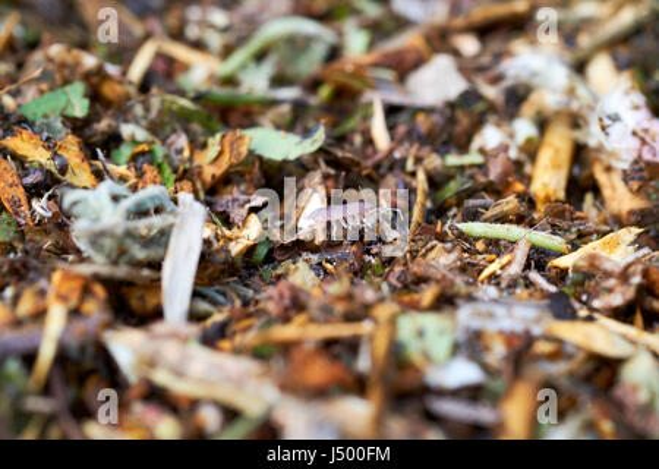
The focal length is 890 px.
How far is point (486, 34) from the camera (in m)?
0.132
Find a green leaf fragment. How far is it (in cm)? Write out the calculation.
Location: (273, 37)
Endpoints: (220, 68), (318, 22)
Apparent size = sqrt((318 - 220)^2 + (68 - 22)^2) = 108 px
Actual size: about 1.5 cm
Depth = focal length * actual size / apparent size = 890 * 1.5 / 108 = 12.4 cm
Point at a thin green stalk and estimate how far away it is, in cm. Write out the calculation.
Location: (514, 235)
Endpoints: (456, 224), (567, 246)
Apparent size = sqrt((567 - 456)^2 + (246 - 224)^2) = 113 px
Actual size: about 1.2 cm
Depth = focal length * actual size / apparent size = 890 * 1.2 / 113 = 9.5 cm
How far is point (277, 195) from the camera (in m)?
0.103
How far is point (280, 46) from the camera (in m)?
0.126
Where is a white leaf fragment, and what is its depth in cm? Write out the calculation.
Location: (182, 260)
Endpoints: (172, 323), (191, 195)
Apparent size = sqrt((191 - 172)^2 + (323 - 195)^2) = 129 px
Actual size: about 1.2 cm
Depth = focal length * actual size / apparent size = 890 * 1.2 / 129 = 8.3 cm
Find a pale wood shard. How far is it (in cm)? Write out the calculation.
Location: (192, 368)
Endpoints: (104, 337), (280, 396)
Apparent size = sqrt((280 - 104)^2 + (396 - 337)^2) = 186 px
Actual size: about 1.6 cm
Depth = focal length * actual size / apparent size = 890 * 1.6 / 186 = 7.7 cm
